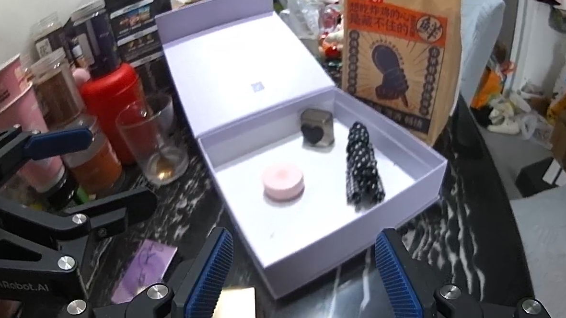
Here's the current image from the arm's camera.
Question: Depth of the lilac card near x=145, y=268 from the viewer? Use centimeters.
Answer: 26.9 centimeters

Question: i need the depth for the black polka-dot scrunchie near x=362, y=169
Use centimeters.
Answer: 31.7 centimeters

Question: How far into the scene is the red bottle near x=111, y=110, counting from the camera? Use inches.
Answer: 14.7 inches

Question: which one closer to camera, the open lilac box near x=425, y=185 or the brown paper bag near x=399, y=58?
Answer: The open lilac box

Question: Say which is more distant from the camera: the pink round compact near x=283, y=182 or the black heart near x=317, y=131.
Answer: The black heart

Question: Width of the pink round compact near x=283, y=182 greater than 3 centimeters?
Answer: Yes

